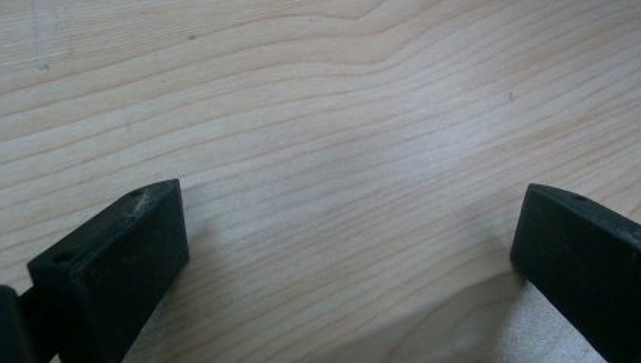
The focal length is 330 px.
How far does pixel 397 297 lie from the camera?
9.3 cm

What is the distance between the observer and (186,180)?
0.107m

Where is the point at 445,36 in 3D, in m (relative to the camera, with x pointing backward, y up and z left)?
(-0.135, 0.059, -0.050)

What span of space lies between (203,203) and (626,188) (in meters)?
0.136

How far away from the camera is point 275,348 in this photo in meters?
0.088

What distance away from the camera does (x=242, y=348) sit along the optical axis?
88 mm

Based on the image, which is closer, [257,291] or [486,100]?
[257,291]

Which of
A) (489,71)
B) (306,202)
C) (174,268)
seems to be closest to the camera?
(174,268)

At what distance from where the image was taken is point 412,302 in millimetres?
93

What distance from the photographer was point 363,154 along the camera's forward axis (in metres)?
0.112

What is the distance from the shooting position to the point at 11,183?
10.6 cm

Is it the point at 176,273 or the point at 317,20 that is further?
the point at 317,20

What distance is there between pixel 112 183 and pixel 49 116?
39mm

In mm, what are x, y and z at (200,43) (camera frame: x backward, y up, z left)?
(-132, 55, 48)

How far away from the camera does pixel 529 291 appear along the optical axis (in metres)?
0.094

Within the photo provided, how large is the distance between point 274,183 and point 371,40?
0.072 meters

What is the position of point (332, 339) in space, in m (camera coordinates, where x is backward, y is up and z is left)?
(-0.089, -0.042, -0.003)

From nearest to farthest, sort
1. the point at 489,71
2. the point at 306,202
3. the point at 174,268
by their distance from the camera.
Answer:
the point at 174,268
the point at 306,202
the point at 489,71

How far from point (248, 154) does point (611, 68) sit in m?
0.141

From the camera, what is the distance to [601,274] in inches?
2.43

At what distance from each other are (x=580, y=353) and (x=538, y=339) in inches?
0.42

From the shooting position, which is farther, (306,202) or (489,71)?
(489,71)

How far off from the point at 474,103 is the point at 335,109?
0.165 ft
